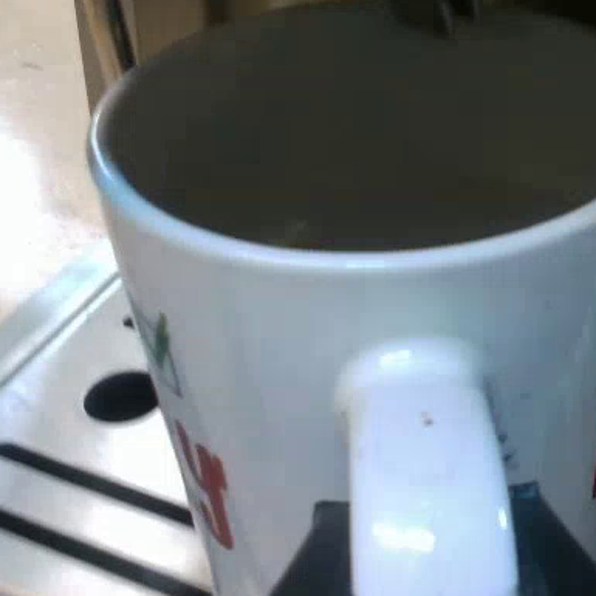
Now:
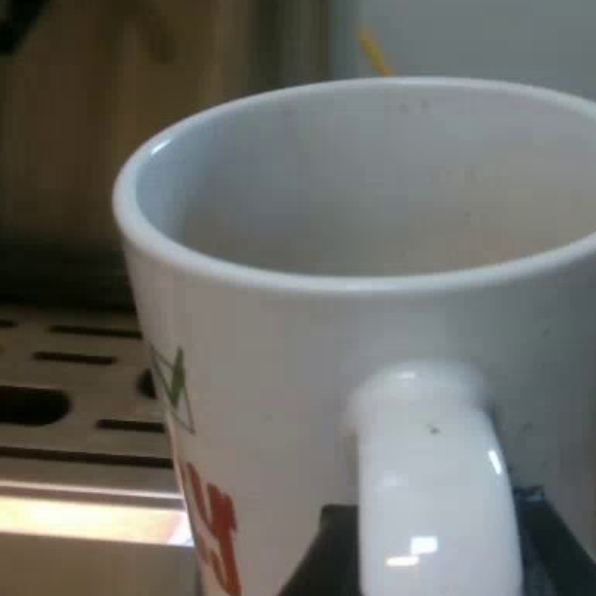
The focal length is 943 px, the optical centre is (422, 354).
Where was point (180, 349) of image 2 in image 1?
moved
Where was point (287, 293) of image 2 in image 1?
moved
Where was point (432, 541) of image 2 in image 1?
moved
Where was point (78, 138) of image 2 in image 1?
out of view
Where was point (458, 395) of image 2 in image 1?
moved
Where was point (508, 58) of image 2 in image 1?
out of view
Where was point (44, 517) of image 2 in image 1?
out of view
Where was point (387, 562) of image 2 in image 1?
moved
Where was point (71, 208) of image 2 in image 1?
out of view
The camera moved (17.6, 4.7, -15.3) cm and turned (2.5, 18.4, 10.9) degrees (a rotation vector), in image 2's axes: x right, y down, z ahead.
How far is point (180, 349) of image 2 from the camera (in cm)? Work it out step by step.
Match in image 1: it moved, so can't triangulate
Estimated depth ≈ 12.8 cm
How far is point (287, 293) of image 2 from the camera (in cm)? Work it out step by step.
Match in image 1: it moved, so can't triangulate
Estimated depth ≈ 11.3 cm
